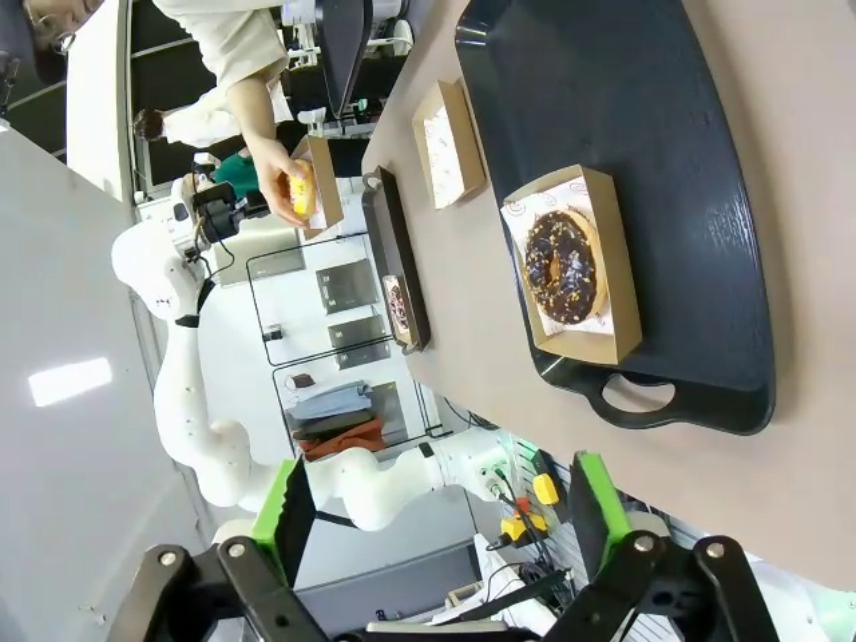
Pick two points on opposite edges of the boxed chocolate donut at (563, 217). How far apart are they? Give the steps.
True size ≈ 14.7 cm
Edge pixels: (551, 172), (598, 362)
Size in the image = √((598 − 551)² + (362 − 172)²) = 196 px
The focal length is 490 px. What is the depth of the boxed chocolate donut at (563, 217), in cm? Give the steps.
Depth = focal length × true size ÷ size in the image = 490 × 14.7 ÷ 196 = 36.8 cm
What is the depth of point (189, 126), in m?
2.097
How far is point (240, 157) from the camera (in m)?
2.577
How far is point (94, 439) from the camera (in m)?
2.472
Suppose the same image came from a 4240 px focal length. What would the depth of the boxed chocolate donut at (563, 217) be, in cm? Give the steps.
Depth = focal length × true size ÷ size in the image = 4240 × 14.7 ÷ 196 = 318.0 cm
